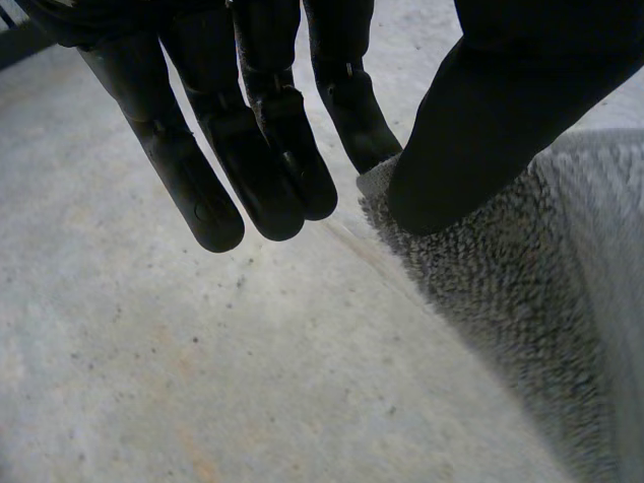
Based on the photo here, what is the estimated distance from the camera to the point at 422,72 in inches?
32.39

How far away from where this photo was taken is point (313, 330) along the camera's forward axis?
0.550m

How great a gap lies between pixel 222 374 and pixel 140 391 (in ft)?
0.384

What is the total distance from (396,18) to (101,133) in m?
0.721

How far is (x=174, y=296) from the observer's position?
61.2 centimetres

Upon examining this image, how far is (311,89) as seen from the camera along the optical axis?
83.1cm

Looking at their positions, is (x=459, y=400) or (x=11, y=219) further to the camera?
(x=11, y=219)

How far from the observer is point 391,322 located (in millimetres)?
542

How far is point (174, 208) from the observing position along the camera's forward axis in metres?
0.710

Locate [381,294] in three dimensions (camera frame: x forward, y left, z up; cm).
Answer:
(56.5, -8.4, -7.6)

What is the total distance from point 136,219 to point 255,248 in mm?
239

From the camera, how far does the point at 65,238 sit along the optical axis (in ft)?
2.330

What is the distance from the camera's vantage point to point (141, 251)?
2.195 ft

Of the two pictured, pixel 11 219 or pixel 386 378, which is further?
pixel 11 219

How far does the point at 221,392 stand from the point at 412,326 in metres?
0.268

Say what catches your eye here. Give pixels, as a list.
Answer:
- towel (506, 292)

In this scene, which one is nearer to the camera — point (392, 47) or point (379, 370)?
point (379, 370)

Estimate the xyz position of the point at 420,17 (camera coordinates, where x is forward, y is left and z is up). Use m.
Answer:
(0.930, -0.229, 0.525)
